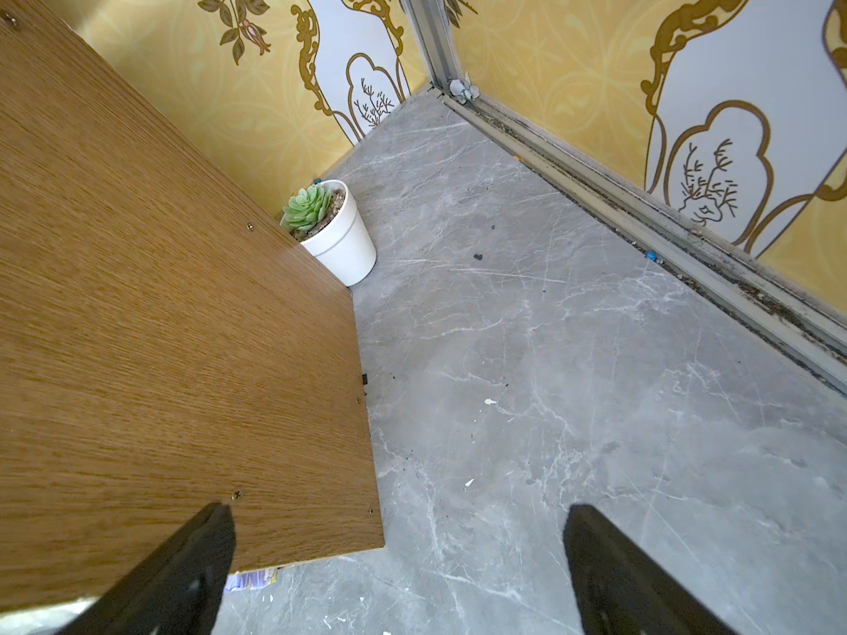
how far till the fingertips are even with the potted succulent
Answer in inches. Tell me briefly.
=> About 13.2 in.
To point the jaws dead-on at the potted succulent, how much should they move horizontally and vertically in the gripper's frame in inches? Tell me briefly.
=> You'd go 3.1 in left and 0.1 in up.
